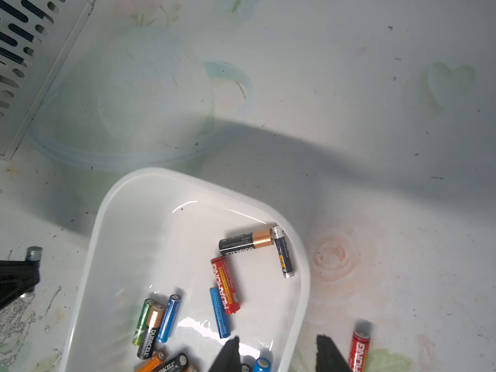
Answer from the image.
Is the red battery at column 359, row 354 on the gripper's right or left side?

right

How far does the red battery at column 359, row 354 lie from the point of view of this shot, in cm? Leave out the unit.

18.8

